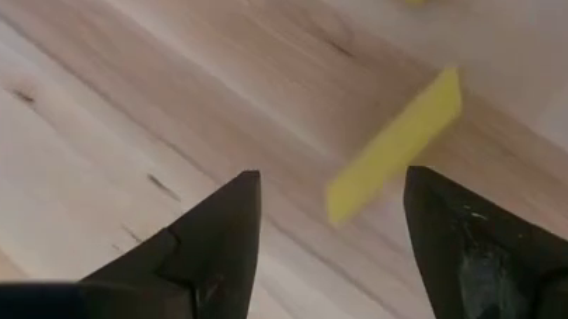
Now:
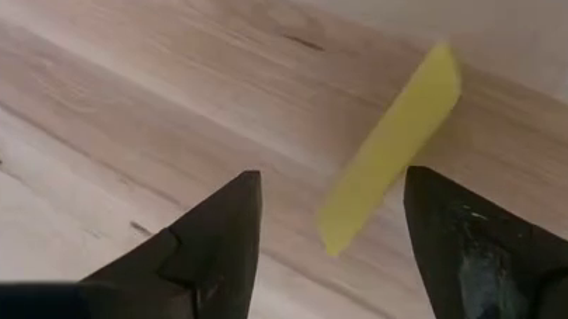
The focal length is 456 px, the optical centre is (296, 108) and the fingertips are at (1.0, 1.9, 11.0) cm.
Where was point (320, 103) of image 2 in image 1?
[338, 99]
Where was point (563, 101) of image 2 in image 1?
[536, 132]
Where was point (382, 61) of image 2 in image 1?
[398, 73]
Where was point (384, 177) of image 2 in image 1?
[387, 167]
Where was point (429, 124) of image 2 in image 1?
[432, 130]
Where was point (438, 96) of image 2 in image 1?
[440, 111]
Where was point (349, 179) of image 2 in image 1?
[354, 169]
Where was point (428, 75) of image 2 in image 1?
[436, 92]
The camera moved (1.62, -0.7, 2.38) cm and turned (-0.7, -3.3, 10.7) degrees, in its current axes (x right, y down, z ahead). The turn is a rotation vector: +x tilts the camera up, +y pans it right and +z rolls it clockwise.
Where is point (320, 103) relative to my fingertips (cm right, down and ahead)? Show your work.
Match in image 1: (338, 99)
Lens distortion: small
Corrected for the turn = (338, 99) rotated by (0.7, 3.3, -10.7) degrees = (362, 83)
Shift in x = 362 - 320 = 42 px
Pixels from centre = 362 - 296 = 66 px
Depth = (focal length * move right - pixels from centre * move ahead) / shift = (456 * 1.62 - 66 * 2.38) / 42 = (738.72 - 157.08) / 42 = 581.64 / 42 = 13.8 cm
Right of the camera = (x - centre x) * depth / focal length = (320 - 296) * 13.8 / 456 = 0.7 cm
Down from the camera = (y - centre y) * depth / focal length = (103 - 108) * 13.8 / 456 = -0.2 cm
From the fingertips = (right, down, depth) - fingertips = (0.7, -0.2, 13.8) - (1.0, 1.9, 11.0) = (-0.3, -2.1, 2.8) cm
Between the fingers? no
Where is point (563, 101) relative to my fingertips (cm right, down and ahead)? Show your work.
Match in image 1: (536, 132)
Lens distortion: small
Corrected for the turn = (536, 132) rotated by (0.7, 3.3, -10.7) degrees = (570, 78)
Shift in y = 78 - 101 = -23 px
Pixels from centre = 78 - 108 = -30 px
Depth = (focal length * move down - pixels from centre * move ahead) / shift = (456 * (-0.7) - (-30) * 2.38) / (-23) = (-319.2 - (-71.4)) / (-23) = -247.8 / (-23) = 10.8 cm
Right of the camera = (x - centre x) * depth / focal length = (563 - 296) * 10.8 / 456 = 6.3 cm
Down from the camera = (y - centre y) * depth / focal length = (101 - 108) * 10.8 / 456 = -0.2 cm
From the fingertips = (right, down, depth) - fingertips = (6.3, -0.2, 10.8) - (1.0, 1.9, 11.0) = (5.3, -2.1, -0.2) cm
Between the fingers? no
